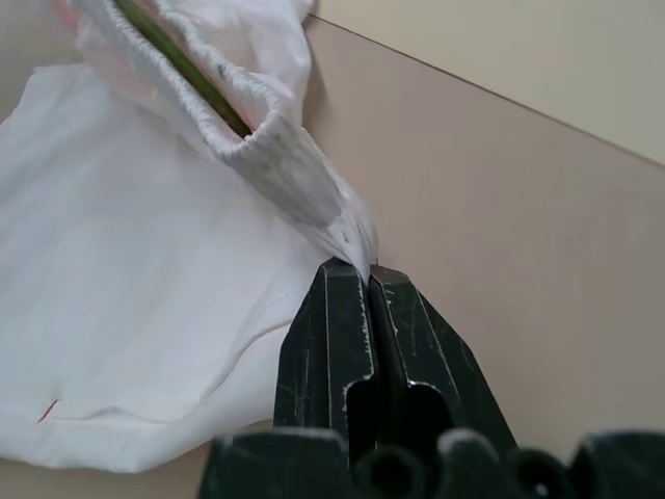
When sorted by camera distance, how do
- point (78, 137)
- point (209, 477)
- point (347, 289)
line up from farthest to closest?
point (78, 137) → point (347, 289) → point (209, 477)

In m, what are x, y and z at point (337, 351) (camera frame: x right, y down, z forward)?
(0.001, 0.016, 0.062)

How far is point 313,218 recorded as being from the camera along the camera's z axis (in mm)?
87

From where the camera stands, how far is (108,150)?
0.855ft

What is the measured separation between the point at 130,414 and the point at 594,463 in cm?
15.8

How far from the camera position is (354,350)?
2.44 inches

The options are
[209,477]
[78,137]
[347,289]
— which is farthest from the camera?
[78,137]

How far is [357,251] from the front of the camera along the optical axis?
0.275 feet

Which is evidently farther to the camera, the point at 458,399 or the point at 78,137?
the point at 78,137

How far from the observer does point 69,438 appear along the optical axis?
158mm

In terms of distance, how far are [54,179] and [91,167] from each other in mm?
26

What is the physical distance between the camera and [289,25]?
223mm

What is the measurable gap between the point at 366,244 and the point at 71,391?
156 millimetres

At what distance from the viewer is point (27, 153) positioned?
268 mm

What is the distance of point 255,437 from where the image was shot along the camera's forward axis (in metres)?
0.052

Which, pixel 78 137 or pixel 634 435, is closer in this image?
pixel 634 435

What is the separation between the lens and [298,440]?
0.172 feet

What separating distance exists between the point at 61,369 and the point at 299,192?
0.157m

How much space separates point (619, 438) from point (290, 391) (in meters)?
0.042

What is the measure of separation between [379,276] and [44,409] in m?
0.172

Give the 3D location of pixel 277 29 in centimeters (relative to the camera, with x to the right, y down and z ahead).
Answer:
(-2.7, -11.8, 21.9)

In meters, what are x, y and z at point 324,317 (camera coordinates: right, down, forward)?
(0.000, 0.011, 0.068)

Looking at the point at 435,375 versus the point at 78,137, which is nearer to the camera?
the point at 435,375
